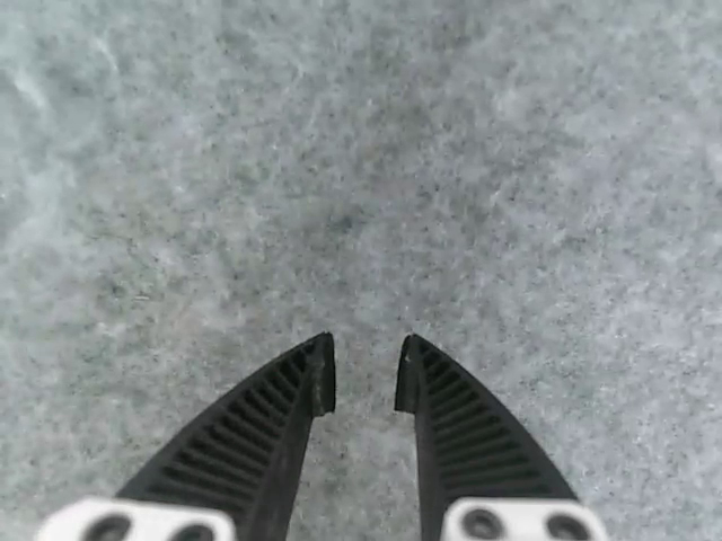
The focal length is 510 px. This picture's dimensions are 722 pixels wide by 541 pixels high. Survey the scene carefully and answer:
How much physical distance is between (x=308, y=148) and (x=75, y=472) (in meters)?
0.12

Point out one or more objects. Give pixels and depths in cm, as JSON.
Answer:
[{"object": "grey mat", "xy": [340, 169], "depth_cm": 14.0}]

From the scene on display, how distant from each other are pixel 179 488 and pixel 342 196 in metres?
0.09

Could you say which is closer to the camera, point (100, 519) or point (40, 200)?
point (100, 519)

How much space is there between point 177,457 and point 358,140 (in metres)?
0.09

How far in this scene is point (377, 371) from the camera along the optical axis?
0.482 feet

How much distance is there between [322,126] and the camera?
5.45 inches

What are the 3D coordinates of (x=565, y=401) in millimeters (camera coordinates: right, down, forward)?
(60, 39, 147)

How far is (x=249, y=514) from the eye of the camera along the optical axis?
0.08 m

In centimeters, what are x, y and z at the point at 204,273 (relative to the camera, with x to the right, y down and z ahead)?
(-4.2, 0.2, 14.4)

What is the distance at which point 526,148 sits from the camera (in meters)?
0.14

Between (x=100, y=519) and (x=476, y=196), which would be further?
(x=476, y=196)

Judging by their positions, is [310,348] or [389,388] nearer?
[310,348]

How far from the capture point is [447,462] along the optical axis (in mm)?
88

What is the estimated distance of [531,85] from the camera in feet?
0.45

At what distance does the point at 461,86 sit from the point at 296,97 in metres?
0.04

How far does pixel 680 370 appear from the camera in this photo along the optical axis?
146 mm

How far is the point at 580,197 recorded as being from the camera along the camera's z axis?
140 mm
